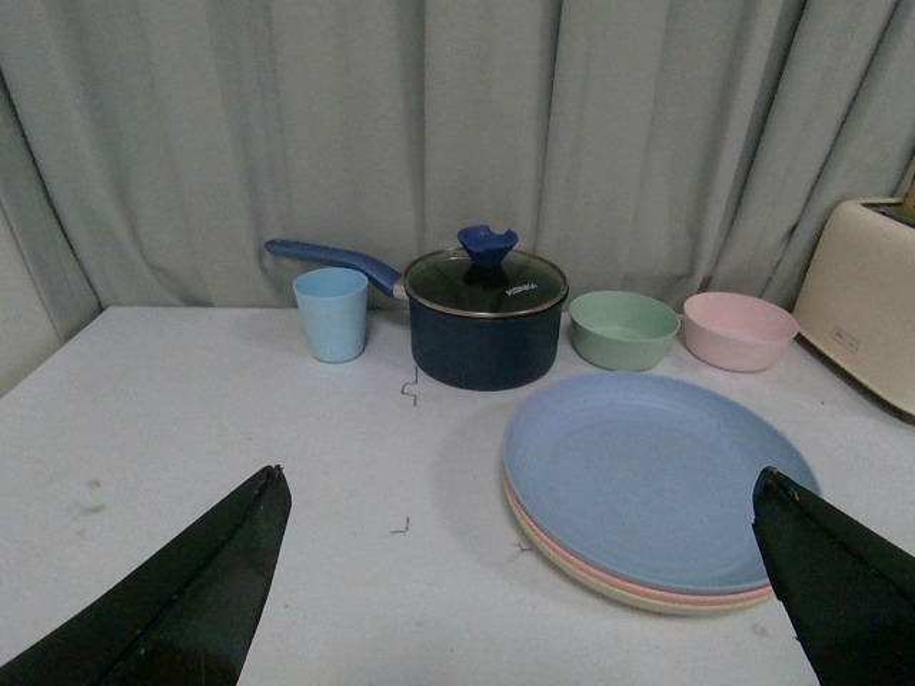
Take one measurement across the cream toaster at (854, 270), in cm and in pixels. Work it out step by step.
Actual span ≈ 19.1 cm
Endpoints: (854, 200), (854, 379)
Apparent span = 379 - 200 = 179 px
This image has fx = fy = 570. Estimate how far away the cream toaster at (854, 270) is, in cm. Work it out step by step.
Distance from the camera = focal length · actual span / apparent span = 570 · 19.1 / 179 = 60.8 cm
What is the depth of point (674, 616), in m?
0.353
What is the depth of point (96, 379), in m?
0.579
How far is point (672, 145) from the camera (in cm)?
60.2
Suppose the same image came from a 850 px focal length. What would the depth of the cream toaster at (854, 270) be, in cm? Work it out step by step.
Distance from the camera = focal length · actual span / apparent span = 850 · 19.1 / 179 = 90.7 cm
